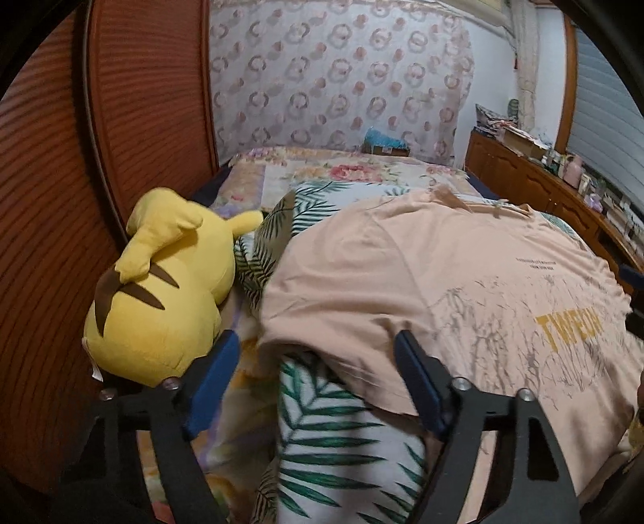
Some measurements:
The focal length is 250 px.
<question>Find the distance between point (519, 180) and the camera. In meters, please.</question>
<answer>1.253 meters from the camera.</answer>
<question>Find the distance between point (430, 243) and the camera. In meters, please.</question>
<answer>0.240 meters from the camera.</answer>
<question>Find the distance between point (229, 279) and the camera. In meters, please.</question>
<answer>0.467 meters from the camera.</answer>
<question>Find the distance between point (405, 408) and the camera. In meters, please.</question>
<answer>0.127 meters from the camera.</answer>
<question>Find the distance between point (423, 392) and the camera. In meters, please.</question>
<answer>0.075 meters from the camera.</answer>
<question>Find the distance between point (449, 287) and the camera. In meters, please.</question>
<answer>0.199 meters from the camera.</answer>
